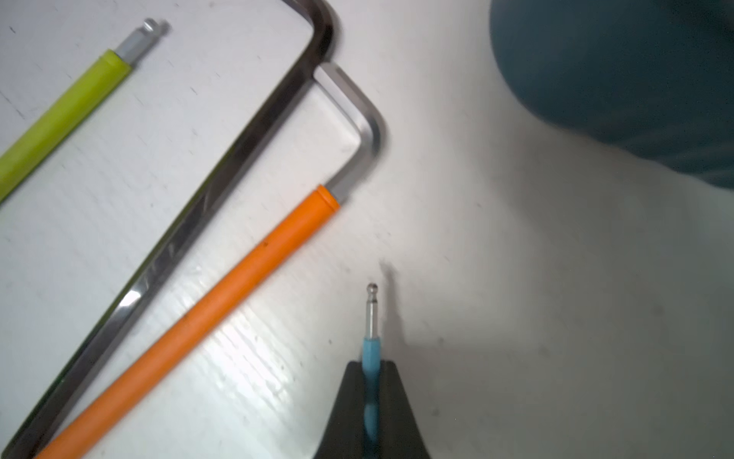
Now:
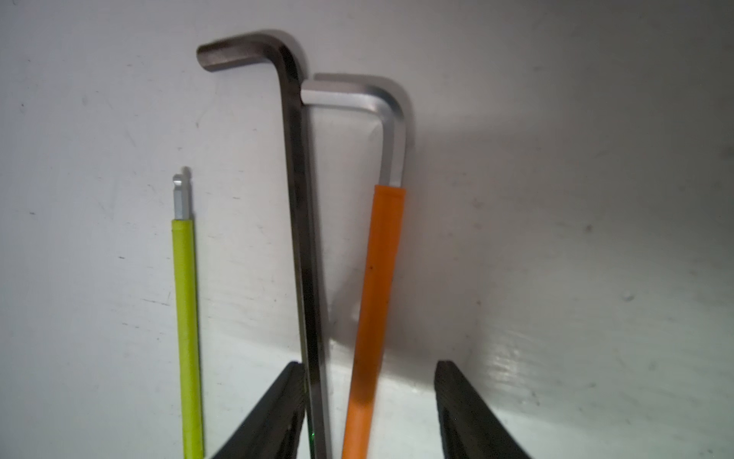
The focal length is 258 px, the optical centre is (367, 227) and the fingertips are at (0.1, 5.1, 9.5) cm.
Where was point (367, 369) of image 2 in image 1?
[191, 335]
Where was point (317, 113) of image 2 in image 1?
[318, 94]
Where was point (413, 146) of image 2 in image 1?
[369, 182]
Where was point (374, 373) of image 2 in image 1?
[196, 342]
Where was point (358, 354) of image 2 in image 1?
[193, 314]
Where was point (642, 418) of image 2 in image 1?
out of view
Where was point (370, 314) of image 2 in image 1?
[233, 282]
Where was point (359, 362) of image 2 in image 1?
[189, 322]
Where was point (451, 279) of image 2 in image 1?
[322, 306]
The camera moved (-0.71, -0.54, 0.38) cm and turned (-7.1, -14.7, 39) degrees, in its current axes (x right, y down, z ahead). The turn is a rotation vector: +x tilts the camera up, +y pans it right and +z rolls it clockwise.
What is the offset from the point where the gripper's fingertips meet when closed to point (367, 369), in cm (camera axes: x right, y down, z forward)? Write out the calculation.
Match in image 1: (191, 335)
Lens distortion: small, but non-square pixels can throw off triangulation
Depth ≈ 10.0 cm
Right of the camera ≈ 0.0 cm
Down from the camera ≈ 5.2 cm
Offset = (right, down, depth) − fingertips = (0.0, 5.2, 10.0) − (0.1, 5.1, 9.5) = (-0.1, 0.1, 0.5) cm
Would the fingertips close on that exact spot? yes
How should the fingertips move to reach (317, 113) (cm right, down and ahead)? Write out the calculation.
Match in image 1: (318, 94)
Lens distortion: small, but non-square pixels can throw off triangulation
Depth ≈ 9.9 cm
Right of the camera ≈ -1.9 cm
Down from the camera ≈ -4.1 cm
Offset = (right, down, depth) − fingertips = (-1.9, -4.1, 9.9) − (0.1, 5.1, 9.5) = (-2.0, -9.2, 0.4) cm
Would the fingertips close on that exact spot? no
